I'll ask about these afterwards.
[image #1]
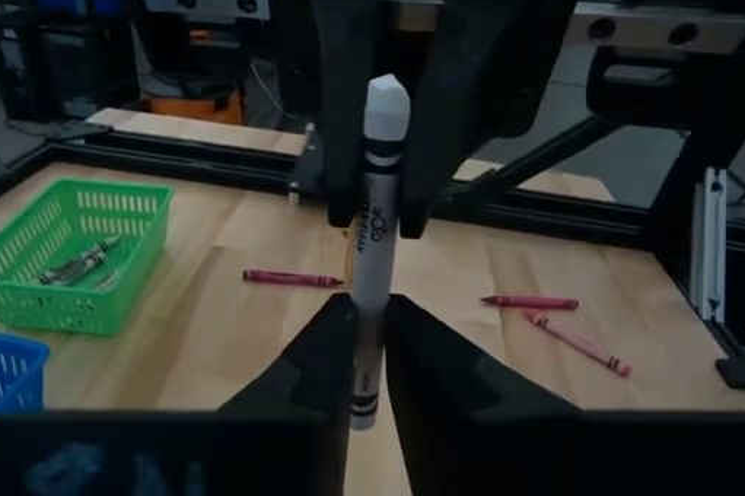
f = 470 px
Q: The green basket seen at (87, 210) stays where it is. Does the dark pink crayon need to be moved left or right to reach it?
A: left
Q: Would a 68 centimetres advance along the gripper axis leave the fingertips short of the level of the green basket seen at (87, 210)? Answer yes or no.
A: no
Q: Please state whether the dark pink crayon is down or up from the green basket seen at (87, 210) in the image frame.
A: down
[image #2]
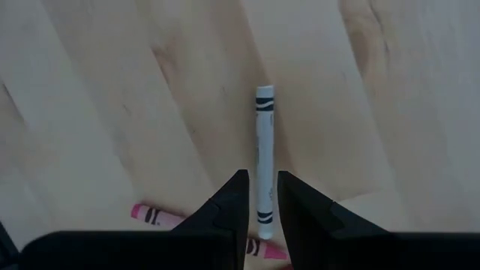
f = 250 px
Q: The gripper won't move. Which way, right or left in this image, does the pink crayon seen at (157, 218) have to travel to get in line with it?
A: right
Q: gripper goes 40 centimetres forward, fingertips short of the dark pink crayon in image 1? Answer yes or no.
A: no
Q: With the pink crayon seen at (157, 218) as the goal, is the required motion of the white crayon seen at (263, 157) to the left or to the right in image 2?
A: left
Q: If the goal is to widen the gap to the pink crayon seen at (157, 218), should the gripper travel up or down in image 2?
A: up
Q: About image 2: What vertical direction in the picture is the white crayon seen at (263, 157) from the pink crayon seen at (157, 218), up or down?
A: up
